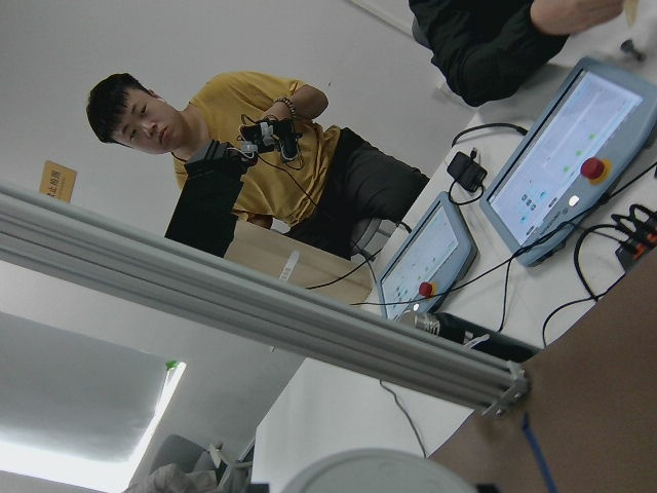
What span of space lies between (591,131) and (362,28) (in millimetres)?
1633

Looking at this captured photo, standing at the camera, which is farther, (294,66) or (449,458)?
(294,66)

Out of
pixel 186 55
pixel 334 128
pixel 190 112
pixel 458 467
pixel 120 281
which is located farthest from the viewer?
pixel 186 55

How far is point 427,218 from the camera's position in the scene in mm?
1063

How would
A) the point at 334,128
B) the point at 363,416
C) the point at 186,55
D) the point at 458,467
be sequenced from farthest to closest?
the point at 186,55 → the point at 334,128 → the point at 363,416 → the point at 458,467

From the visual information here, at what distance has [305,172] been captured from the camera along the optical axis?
1.520 meters

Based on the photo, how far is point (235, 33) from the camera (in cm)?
209.3

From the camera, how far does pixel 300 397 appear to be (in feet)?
4.767

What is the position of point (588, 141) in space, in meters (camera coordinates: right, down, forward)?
(0.381, -0.153, 0.697)

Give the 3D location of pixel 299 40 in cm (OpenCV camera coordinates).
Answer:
(-13.6, -91.2, 211.8)

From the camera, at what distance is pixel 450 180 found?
1078mm

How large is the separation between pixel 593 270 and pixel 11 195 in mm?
674

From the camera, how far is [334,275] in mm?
1250

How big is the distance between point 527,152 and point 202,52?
1746 mm

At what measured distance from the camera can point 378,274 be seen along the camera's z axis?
3.985 ft

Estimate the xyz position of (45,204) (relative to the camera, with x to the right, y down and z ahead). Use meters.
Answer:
(-0.233, -0.033, 0.388)

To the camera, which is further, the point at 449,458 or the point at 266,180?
the point at 266,180

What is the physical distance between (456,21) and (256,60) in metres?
1.381

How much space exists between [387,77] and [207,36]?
32.66 inches

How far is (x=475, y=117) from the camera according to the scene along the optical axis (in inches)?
42.22

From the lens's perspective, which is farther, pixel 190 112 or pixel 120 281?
pixel 190 112

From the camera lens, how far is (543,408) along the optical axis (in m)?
0.514

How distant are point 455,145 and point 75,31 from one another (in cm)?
183.3
